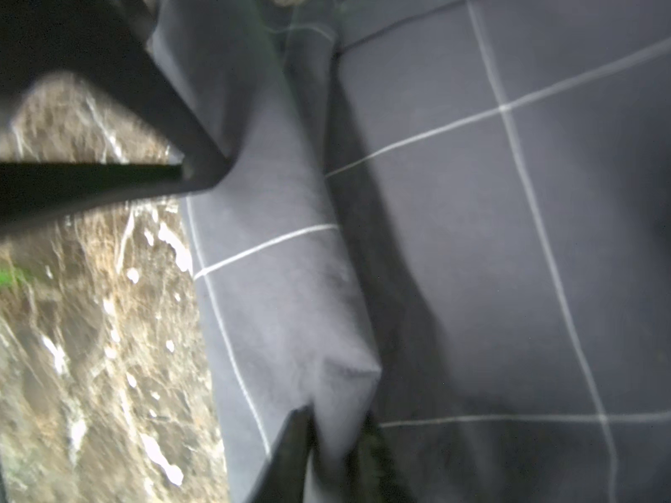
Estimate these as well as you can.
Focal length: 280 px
Camera distance of the pillowcase at (538, 217) in centimetres? 9.3 centimeters
Could you work out the distance between point (539, 427) and the pillowcase at (538, 217) in centimetres? 6.4 centimeters
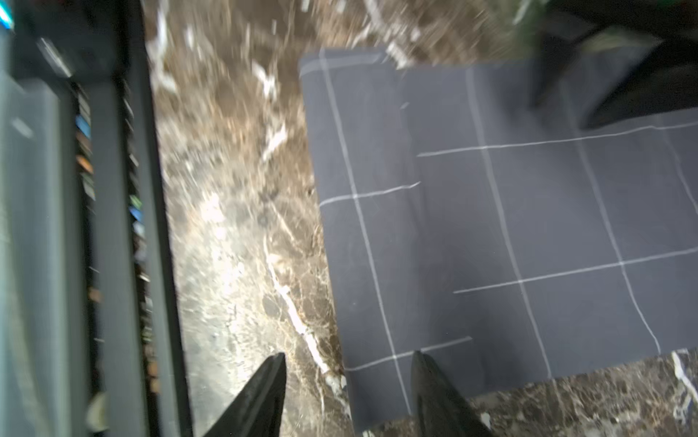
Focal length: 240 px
Camera distance of the black rail at (124, 226) in centimetres? 15.6 centimeters
Could you work out the distance between the cloth at (548, 212) and the black rail at (124, 226) in centimetres? 29.4 centimeters
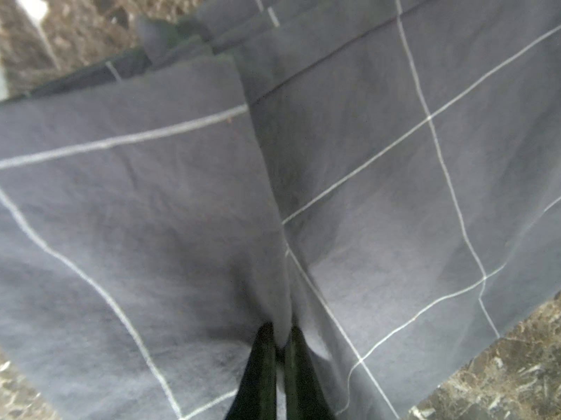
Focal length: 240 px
Camera distance of the pillowcase at (427, 181) in centimetres? 11.0 centimeters
Could you work out the distance between point (356, 341) and point (209, 16) in centimetres? 15.5 centimeters
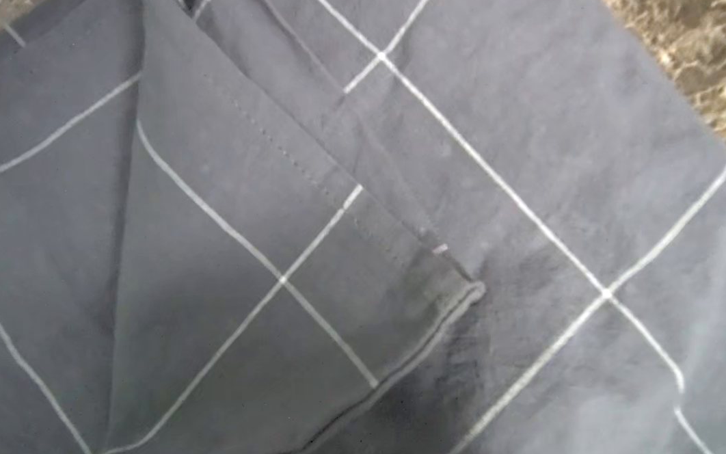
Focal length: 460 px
Camera distance of point (284, 20) in centimetres? 13.7 centimeters
Could you work out the distance between the pillowcase at (262, 251) and point (39, 88) in centimetres? 8.7 centimeters
